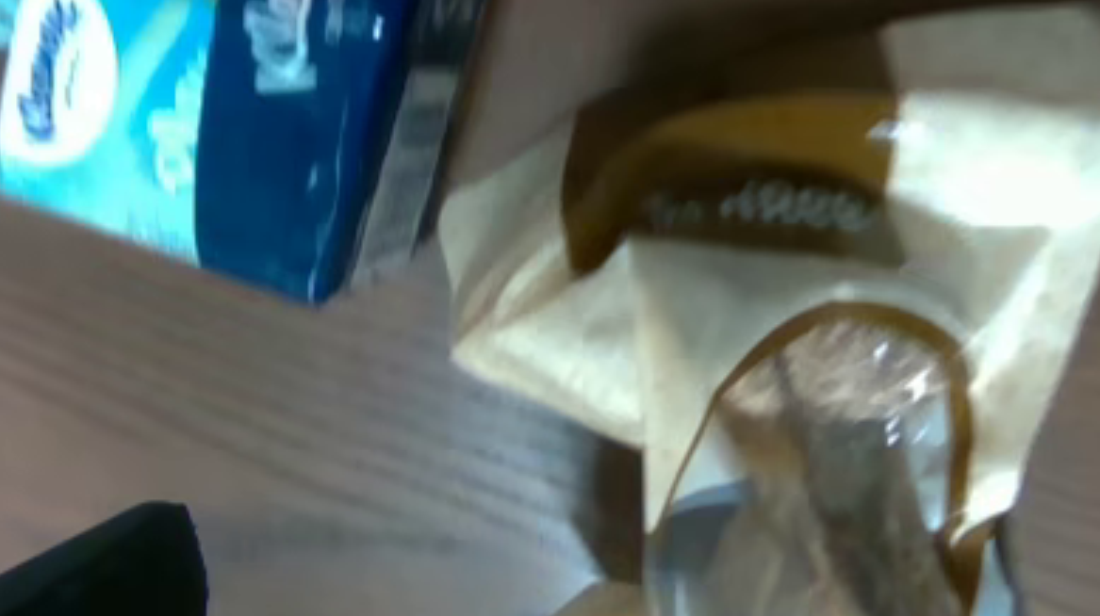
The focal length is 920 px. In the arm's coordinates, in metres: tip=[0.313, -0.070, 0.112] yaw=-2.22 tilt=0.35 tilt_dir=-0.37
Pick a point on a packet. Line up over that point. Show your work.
Packet: pixel (776, 267)
Going straight down, the gripper lands at: (665, 397)
Gap right in the picture ≈ 0.018 m
Gap up in the picture ≈ 0.020 m
Picture right, in the arm's axes = (cos(yaw), sin(yaw)) = (cos(-2.22), sin(-2.22)) = (-0.605, -0.797)
Picture up, in the arm's axes = (-sin(yaw), cos(yaw)) = (0.797, -0.605)
Move = gap right × picture right + gap up × picture up = 0.018 × (-0.605, -0.797) + 0.020 × (0.797, -0.605) = (0.005, -0.026) m
Goal = tip + move = (0.313, -0.070) + (0.005, -0.026) = (0.318, -0.096) m
Distance to move = √(0.005² + (-0.026)²) = 0.026 m
Lined up before moving (within 0.02 m)? 0.026 ≥ 0.02, so no
